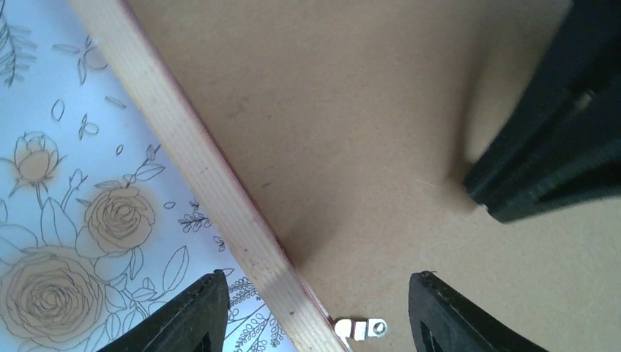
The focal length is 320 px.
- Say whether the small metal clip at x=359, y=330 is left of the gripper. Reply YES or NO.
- NO.
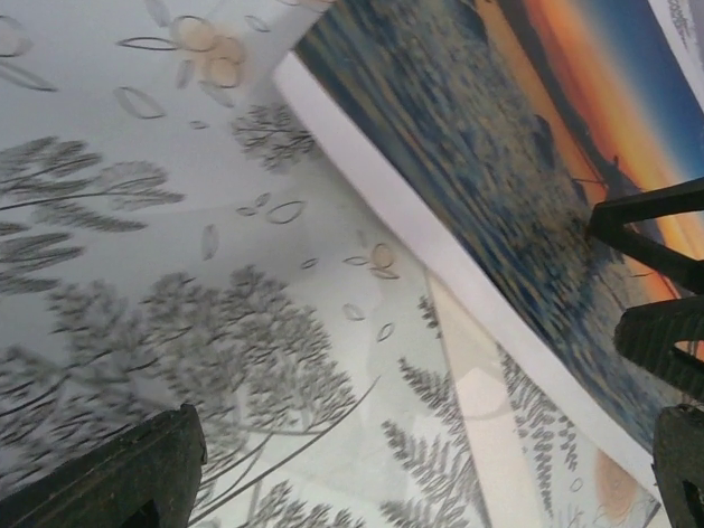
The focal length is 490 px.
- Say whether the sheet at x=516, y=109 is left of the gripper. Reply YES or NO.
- NO.
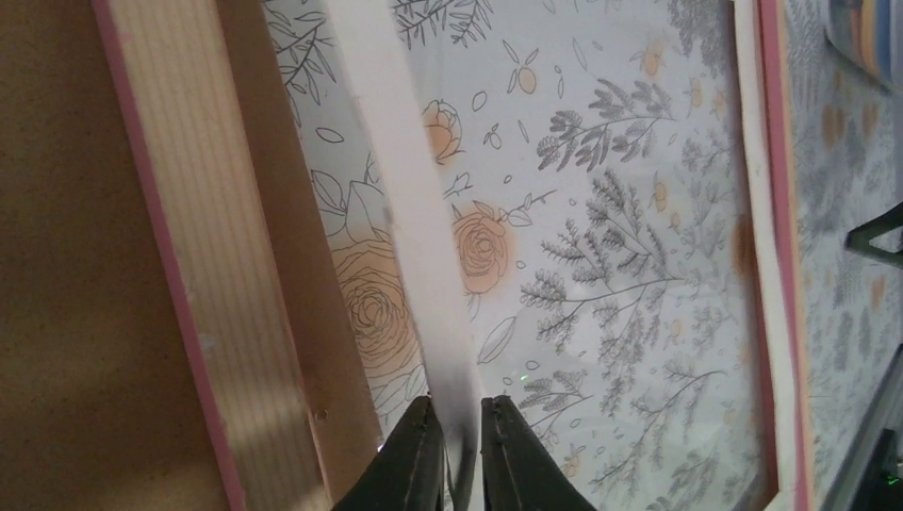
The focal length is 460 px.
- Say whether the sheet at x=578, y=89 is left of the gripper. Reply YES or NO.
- NO.
